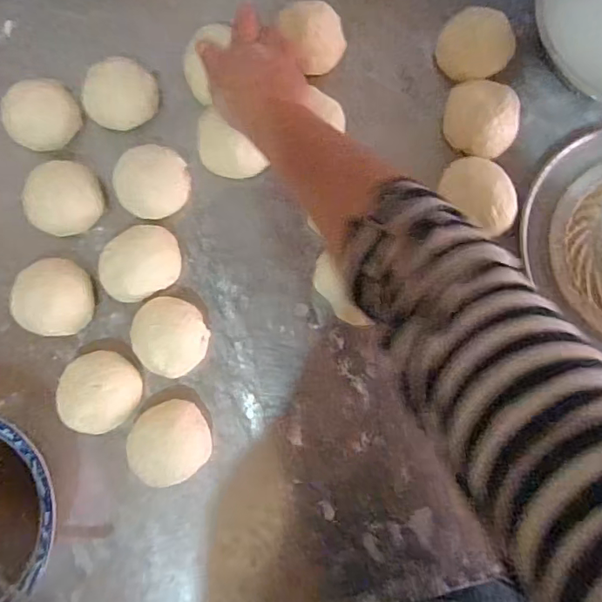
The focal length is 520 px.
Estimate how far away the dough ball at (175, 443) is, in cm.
45.1
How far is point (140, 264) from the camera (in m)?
0.45
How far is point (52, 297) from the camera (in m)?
0.45
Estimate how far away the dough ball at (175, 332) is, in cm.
46.6
